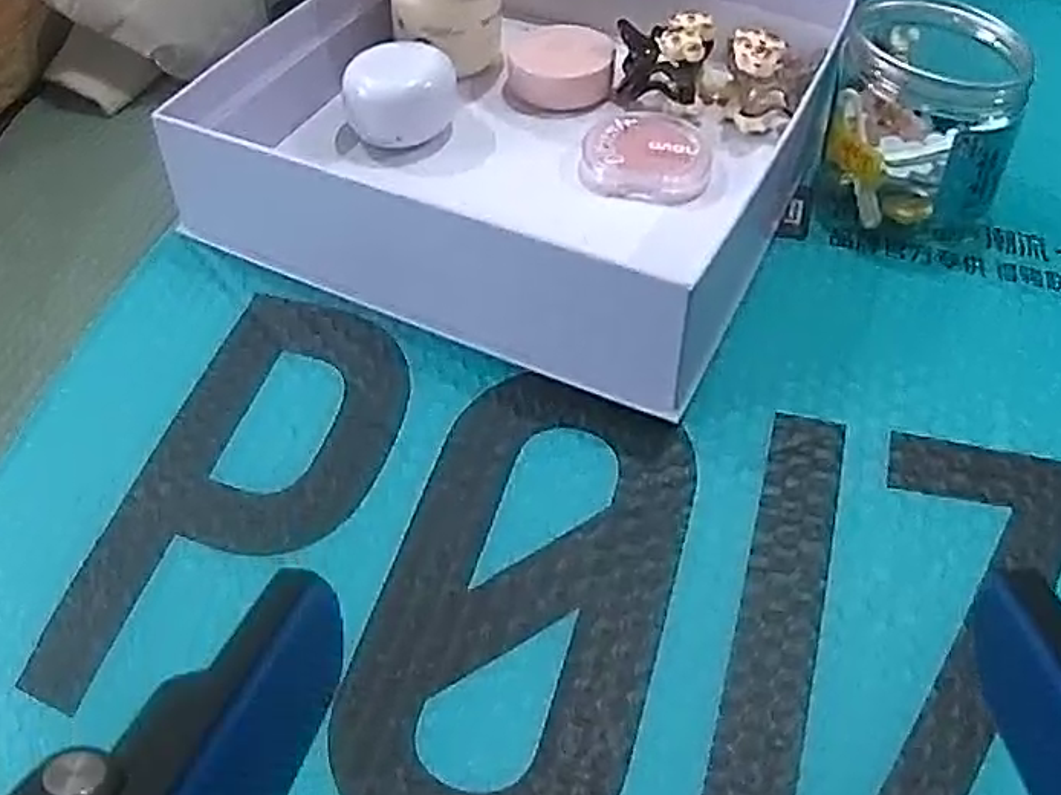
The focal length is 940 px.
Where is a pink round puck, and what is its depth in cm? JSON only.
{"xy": [650, 158], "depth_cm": 38.4}
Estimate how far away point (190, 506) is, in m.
0.272
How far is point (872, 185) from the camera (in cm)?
36.6
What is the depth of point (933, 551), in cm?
28.0
